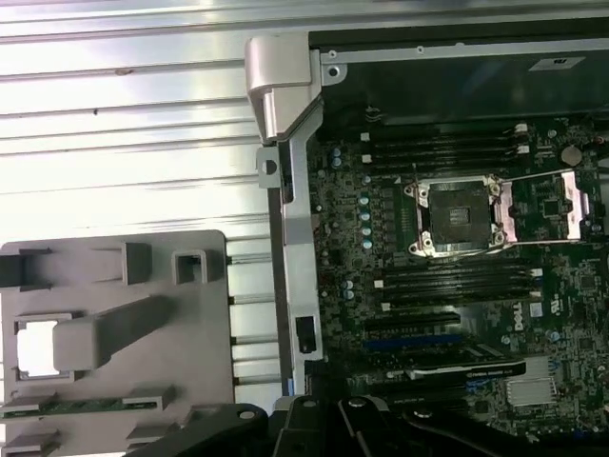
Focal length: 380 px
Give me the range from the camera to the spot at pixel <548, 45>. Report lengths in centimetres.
about 21.4 centimetres

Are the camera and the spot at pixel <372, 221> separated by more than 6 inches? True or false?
true

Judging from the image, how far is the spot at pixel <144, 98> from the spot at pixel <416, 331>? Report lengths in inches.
about 13.8 inches

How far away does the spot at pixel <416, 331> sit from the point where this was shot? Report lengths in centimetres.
about 35.5 centimetres

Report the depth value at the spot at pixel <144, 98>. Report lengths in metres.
about 0.375 metres

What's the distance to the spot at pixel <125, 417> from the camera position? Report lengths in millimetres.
about 359 millimetres

